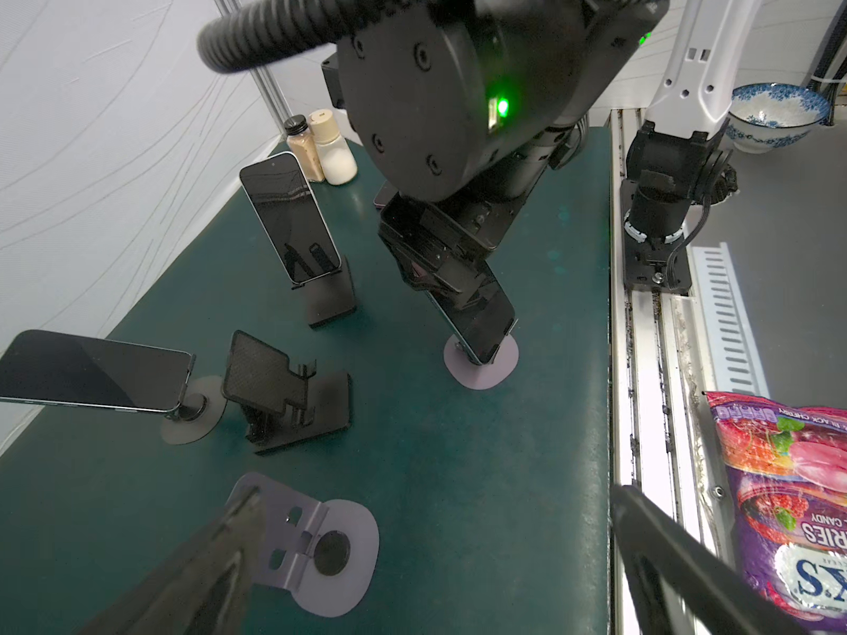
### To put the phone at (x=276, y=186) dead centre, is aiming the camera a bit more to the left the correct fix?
yes

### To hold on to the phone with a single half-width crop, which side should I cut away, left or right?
right

